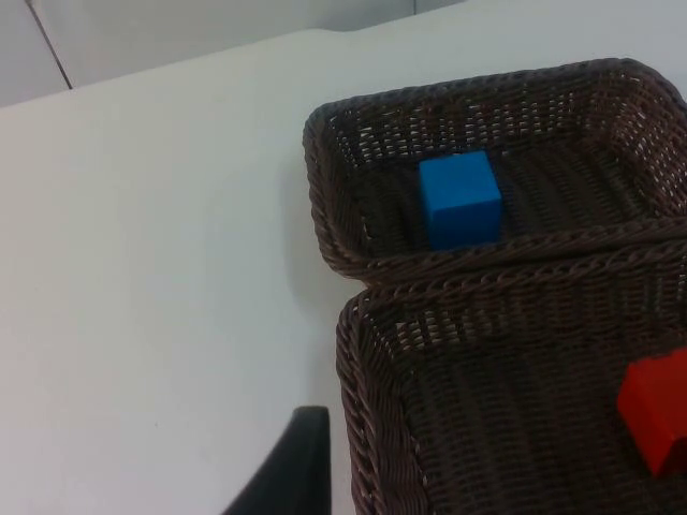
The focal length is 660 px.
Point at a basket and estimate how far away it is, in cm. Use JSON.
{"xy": [583, 140], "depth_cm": 56.6}
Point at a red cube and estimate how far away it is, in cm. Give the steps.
Pixel: (652, 401)
Edges: (652, 358), (652, 472)
Size in the image = 472 - 358 = 114 px
Real size ≈ 6.5 cm
Distance = focal length · real size / size in the image = 660 · 6.5 / 114 = 37.6 cm
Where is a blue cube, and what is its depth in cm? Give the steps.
Pixel: (462, 195)
Edges: (424, 206), (500, 194)
Size in the image = √((500 - 424)² + (206 - 194)²) = 77 px
Real size ≈ 5.3 cm
Distance = focal length · real size / size in the image = 660 · 5.3 / 77 = 45.4 cm
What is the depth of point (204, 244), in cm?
53.8
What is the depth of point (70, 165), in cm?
61.8
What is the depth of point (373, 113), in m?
0.538
